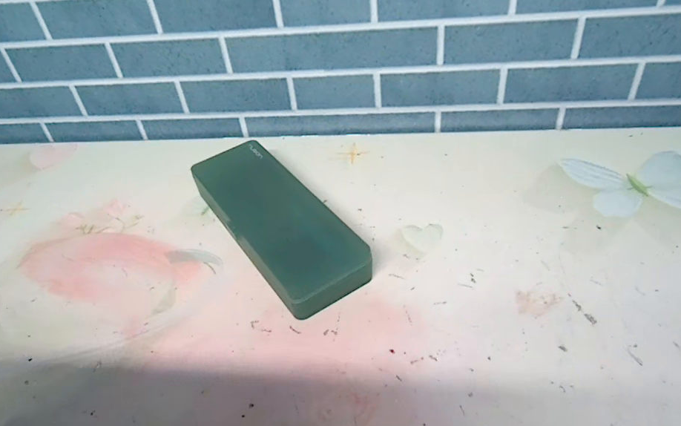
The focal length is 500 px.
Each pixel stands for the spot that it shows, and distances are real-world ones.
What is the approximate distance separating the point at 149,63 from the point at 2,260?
0.242 m

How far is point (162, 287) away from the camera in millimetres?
390

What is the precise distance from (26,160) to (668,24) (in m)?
0.655

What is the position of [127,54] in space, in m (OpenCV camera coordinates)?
(-0.226, -0.153, 0.562)

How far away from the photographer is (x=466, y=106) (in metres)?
0.544

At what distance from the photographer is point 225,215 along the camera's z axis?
41.7 centimetres

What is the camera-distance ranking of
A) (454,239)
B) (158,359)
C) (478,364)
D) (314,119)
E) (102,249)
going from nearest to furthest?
1. (478,364)
2. (158,359)
3. (454,239)
4. (102,249)
5. (314,119)

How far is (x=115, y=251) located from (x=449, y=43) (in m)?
0.358

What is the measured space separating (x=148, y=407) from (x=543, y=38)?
45.2 cm

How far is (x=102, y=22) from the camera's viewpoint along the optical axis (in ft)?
1.789

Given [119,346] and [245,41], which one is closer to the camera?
[119,346]

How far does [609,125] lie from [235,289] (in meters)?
0.416

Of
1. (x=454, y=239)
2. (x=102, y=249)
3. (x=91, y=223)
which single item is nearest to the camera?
(x=454, y=239)

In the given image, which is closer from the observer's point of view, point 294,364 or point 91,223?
point 294,364

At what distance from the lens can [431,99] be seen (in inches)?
21.47

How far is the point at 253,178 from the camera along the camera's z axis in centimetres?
44.6

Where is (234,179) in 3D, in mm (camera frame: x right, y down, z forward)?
(-92, -24, 448)

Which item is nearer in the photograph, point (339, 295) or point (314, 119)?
point (339, 295)

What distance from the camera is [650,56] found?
0.492 m

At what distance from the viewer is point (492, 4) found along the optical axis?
0.484 m

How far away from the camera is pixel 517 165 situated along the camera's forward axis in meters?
0.465

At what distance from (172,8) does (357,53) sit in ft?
0.612

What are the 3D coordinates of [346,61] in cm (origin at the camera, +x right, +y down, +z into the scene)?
(0.6, -13.9, 53.3)
